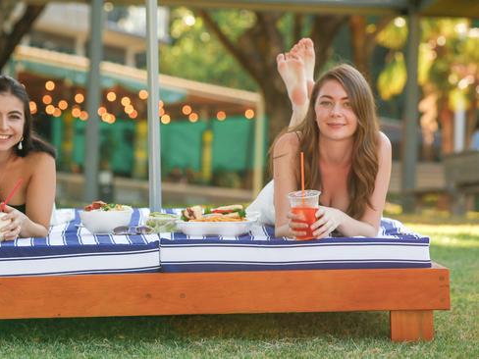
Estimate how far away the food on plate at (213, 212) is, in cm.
366.0
